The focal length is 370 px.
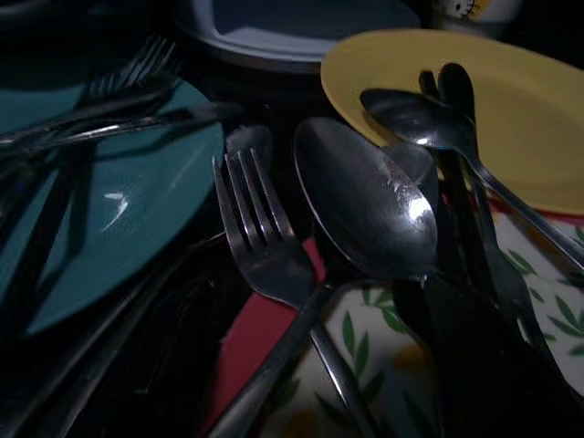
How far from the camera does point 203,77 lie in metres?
0.269

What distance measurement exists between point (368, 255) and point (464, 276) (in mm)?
35

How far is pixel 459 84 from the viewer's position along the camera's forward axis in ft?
0.628

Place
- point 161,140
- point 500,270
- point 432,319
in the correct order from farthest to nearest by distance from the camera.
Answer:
point 161,140 → point 500,270 → point 432,319

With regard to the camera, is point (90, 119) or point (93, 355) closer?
point (93, 355)

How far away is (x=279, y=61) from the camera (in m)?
0.278

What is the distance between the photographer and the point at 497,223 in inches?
6.10

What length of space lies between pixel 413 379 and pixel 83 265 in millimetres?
118

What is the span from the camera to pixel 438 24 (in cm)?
35.9

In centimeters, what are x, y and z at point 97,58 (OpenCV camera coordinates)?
(-13.2, -10.7, 24.5)

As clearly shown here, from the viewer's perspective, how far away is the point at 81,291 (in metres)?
0.119

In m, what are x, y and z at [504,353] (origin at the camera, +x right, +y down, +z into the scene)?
(0.041, 0.026, 0.071)

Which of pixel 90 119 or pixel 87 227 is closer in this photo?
pixel 87 227

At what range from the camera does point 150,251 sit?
0.437ft

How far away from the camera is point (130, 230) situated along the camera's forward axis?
0.491 ft

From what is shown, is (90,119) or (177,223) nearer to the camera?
(177,223)

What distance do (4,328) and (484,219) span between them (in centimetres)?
16.6

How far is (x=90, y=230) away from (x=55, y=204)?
2.2cm

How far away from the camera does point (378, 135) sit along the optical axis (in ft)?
0.577

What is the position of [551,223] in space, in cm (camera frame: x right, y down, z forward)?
(11.2, 0.2, 16.0)

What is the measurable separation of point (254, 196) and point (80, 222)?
77 millimetres

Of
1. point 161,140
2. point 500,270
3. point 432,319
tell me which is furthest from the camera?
point 161,140

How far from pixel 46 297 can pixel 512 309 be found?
0.492 ft
